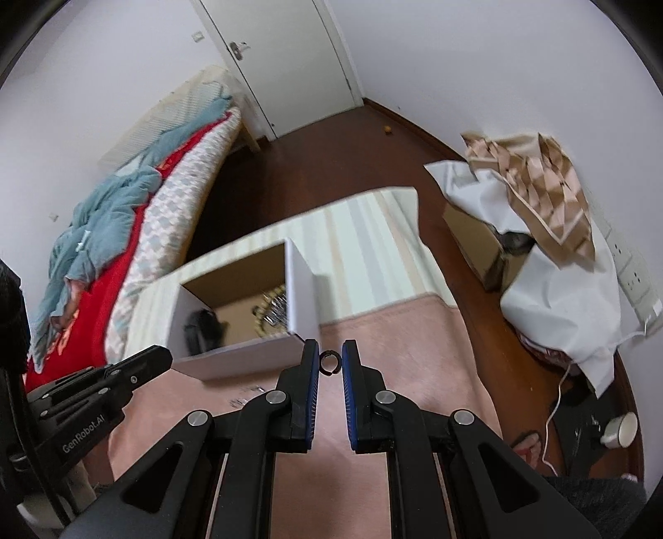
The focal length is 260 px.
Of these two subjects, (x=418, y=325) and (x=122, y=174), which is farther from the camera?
(x=122, y=174)

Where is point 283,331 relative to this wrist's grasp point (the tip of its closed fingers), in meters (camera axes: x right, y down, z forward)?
(-0.056, 0.022, 0.169)

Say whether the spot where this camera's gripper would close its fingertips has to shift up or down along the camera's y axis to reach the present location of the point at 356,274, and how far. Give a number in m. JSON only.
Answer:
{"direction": "up", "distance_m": 0.046}

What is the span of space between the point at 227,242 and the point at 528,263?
1317 millimetres

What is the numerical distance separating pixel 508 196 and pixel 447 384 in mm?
647

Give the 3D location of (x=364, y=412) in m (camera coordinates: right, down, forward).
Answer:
(0.011, 0.040, 0.071)

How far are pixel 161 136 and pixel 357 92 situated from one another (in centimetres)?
176.5

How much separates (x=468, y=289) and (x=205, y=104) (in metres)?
2.18

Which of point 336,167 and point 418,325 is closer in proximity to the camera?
point 418,325

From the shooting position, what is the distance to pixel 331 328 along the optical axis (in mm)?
283

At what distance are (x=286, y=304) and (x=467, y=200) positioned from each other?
582mm

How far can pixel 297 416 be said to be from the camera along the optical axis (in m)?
0.07

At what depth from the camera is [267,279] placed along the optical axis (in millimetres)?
330

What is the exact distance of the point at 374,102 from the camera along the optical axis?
1.71 meters

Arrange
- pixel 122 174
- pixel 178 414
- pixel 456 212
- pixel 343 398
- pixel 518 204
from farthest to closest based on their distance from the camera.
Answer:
pixel 122 174, pixel 456 212, pixel 518 204, pixel 178 414, pixel 343 398

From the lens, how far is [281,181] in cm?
147.0

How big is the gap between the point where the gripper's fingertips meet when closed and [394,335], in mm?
141

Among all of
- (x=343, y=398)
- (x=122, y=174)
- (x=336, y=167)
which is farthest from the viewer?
(x=122, y=174)

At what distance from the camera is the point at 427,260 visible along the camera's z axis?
327 millimetres

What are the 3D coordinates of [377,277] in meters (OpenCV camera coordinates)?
(0.056, -0.004, 0.301)

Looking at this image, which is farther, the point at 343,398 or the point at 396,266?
the point at 396,266

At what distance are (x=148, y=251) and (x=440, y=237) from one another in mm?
938

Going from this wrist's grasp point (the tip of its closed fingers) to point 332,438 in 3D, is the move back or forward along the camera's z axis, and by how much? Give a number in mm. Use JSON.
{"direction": "forward", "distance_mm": 83}

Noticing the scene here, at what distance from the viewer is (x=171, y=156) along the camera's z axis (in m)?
1.26

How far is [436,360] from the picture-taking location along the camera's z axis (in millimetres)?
223

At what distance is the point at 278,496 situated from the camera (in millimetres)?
186

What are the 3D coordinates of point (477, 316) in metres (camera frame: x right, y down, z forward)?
(0.428, 0.100, 0.646)
